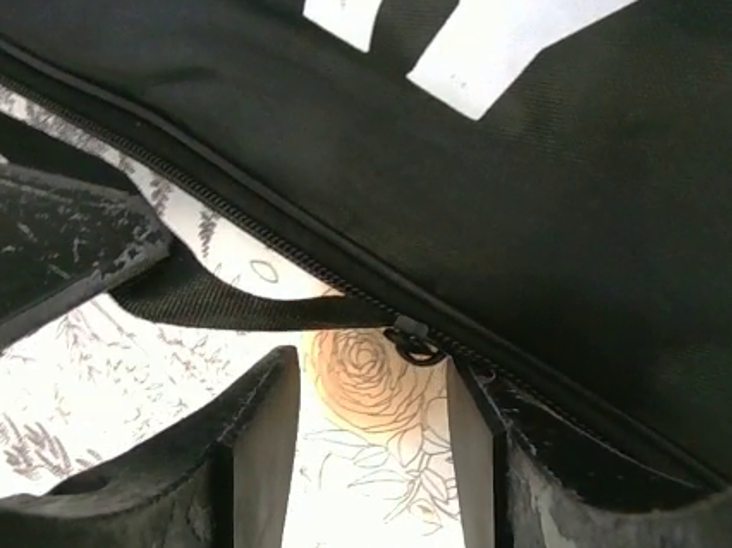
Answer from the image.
Please report the distance between the lens and pixel (x=612, y=138). (in inches)
Answer: 4.9
Depth of pixel (x=146, y=385) from the viewer (inches)?
Answer: 8.1
How far is pixel (x=459, y=390) from pixel (x=612, y=138) (inches)?
Answer: 2.2
What distance separates pixel (x=363, y=236) from the camera (inches)?
Answer: 5.9
Estimate the camera's range to pixel (x=205, y=157). (in inches)
Answer: 6.3
From where this photo was taken, how far away is pixel (x=100, y=7) (inches)?
Answer: 6.6
